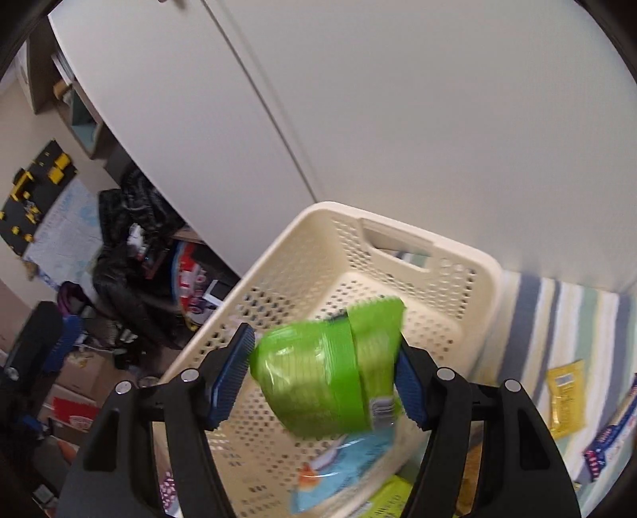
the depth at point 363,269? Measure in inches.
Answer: Around 11.1 inches.
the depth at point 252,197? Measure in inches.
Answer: Around 14.1 inches.
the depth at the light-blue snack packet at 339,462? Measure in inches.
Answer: Around 5.1 inches.
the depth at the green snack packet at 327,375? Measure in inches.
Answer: Around 3.8 inches.
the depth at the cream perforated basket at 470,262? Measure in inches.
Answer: Around 5.8 inches.
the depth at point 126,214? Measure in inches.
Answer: Around 48.6 inches.
